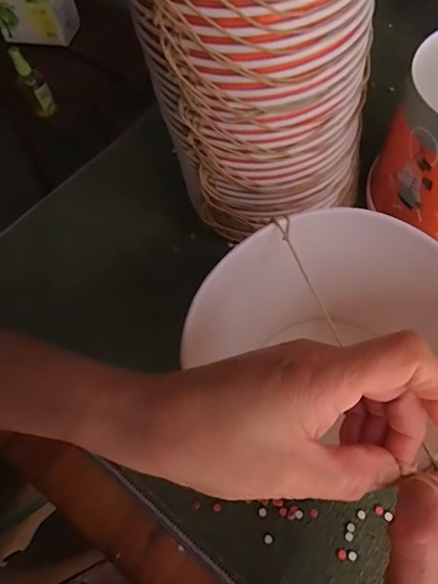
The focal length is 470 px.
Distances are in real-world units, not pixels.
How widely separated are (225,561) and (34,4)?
1.02 metres

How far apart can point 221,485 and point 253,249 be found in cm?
14.9

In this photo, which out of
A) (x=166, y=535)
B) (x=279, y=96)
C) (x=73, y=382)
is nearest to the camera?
(x=73, y=382)

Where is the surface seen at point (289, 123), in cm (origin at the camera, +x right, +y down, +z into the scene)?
(5.0, -11.7, 32.2)

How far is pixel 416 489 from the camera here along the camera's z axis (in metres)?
0.20

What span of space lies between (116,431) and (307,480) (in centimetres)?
8.2

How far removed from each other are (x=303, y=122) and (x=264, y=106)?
0.112ft

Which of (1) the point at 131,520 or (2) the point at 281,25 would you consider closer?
(2) the point at 281,25

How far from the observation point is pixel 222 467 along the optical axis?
7.29 inches

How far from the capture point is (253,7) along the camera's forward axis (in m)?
0.25

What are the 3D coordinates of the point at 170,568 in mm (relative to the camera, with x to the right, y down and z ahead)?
(-32, 195, 344)

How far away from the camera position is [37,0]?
94.0cm

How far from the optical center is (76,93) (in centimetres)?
105.2

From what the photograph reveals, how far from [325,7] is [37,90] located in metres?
0.73

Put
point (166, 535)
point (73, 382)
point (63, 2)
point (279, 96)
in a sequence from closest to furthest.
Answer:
point (73, 382) → point (279, 96) → point (166, 535) → point (63, 2)

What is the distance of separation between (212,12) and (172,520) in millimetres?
336

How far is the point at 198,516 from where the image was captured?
351 millimetres

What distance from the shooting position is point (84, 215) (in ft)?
1.68

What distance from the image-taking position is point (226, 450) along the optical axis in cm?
18.4

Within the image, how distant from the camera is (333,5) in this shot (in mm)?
267

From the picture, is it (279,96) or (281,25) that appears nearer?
(281,25)

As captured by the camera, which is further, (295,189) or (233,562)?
(295,189)

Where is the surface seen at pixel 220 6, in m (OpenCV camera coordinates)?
(0.002, -0.154, 0.254)
